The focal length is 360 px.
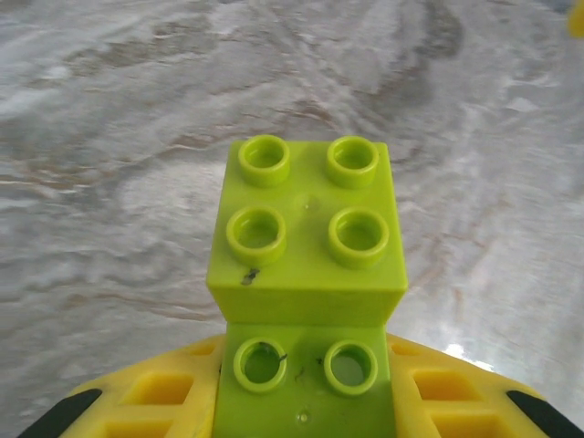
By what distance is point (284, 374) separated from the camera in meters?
0.061

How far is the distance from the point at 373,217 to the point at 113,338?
0.172 meters

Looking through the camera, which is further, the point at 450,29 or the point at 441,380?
the point at 450,29

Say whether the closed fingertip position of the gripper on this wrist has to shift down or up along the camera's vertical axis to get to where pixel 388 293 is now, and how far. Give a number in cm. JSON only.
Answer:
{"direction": "up", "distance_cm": 2.4}

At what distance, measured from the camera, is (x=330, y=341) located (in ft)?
0.212

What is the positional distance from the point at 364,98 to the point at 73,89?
219 mm

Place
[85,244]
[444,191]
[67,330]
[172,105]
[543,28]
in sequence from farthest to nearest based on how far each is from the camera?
[543,28] > [444,191] > [172,105] > [85,244] > [67,330]

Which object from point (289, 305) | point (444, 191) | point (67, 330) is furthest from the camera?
point (444, 191)

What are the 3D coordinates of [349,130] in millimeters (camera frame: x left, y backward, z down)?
(-41, -281, -70)

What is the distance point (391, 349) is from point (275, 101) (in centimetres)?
23.5

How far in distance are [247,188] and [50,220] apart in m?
0.186

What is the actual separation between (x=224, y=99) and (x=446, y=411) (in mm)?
255

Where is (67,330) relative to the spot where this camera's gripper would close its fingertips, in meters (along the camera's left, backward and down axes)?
(0.115, -0.083, 0.020)

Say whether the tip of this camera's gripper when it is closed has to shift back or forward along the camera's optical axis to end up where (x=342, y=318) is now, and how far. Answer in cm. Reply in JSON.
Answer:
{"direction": "back", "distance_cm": 3.0}

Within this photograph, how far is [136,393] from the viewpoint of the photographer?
0.064 m

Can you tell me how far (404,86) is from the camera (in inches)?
12.69

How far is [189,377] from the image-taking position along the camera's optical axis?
6.9 centimetres

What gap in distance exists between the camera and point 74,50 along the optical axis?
0.257 meters

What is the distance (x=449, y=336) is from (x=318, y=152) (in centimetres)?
19.6

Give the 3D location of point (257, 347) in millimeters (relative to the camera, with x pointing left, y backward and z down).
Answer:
(7, -64, 23)

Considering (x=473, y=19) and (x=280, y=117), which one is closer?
(x=280, y=117)

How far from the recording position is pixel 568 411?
0.214 m

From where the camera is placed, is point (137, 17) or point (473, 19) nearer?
point (137, 17)

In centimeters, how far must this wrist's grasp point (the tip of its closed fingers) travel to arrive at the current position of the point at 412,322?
14.7

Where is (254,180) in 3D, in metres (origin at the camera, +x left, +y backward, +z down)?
(0.007, -0.063, -0.007)

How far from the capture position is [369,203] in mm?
61

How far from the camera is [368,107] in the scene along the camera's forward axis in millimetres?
299
